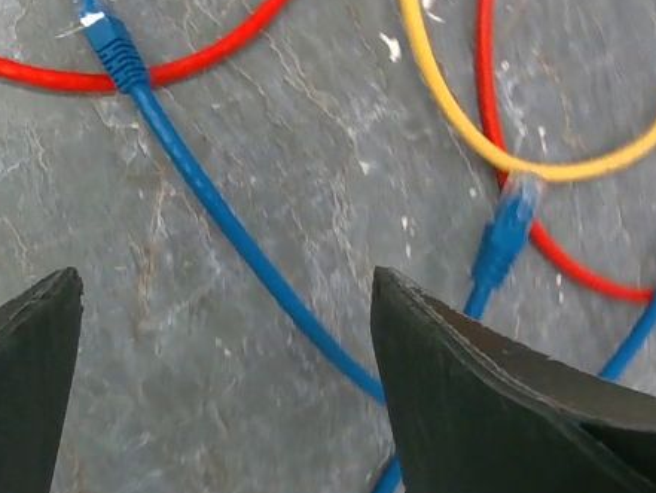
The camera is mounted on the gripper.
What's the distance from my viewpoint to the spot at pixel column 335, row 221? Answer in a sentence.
Relative to the camera, the spot at pixel column 335, row 221 sits at a depth of 232 millimetres.

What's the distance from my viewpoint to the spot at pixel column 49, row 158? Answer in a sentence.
Relative to the camera, the spot at pixel column 49, row 158 sits at a depth of 186 millimetres.

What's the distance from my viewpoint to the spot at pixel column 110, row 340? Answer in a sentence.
Relative to the camera, the spot at pixel column 110, row 340 sits at a depth of 197 millimetres.

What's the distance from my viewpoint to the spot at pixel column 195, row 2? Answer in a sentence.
Relative to the camera, the spot at pixel column 195, row 2 sits at a depth of 205 millimetres.

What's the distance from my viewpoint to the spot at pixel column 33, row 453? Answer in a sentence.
Relative to the camera, the spot at pixel column 33, row 453 sits at a depth of 108 millimetres.

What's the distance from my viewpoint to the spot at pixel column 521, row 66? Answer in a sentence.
Relative to the camera, the spot at pixel column 521, row 66 sits at a depth of 268 millimetres.

